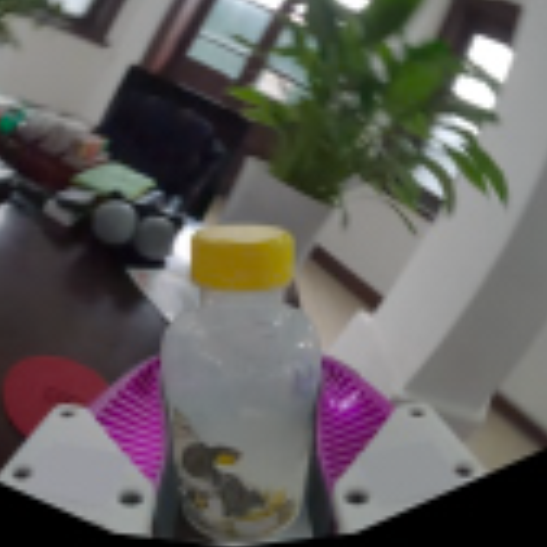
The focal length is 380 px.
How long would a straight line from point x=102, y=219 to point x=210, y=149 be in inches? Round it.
24in
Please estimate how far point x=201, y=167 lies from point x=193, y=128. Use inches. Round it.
4in
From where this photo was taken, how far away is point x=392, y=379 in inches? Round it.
45in
